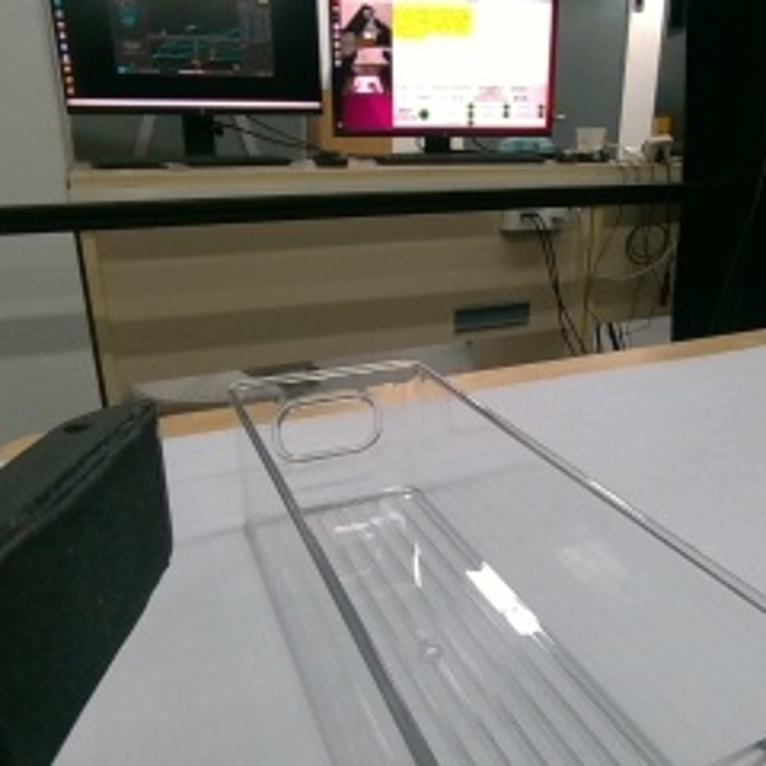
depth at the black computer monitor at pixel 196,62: 164.0 cm
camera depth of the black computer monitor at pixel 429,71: 180.7 cm
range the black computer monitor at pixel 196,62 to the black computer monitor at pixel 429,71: 58.4 cm
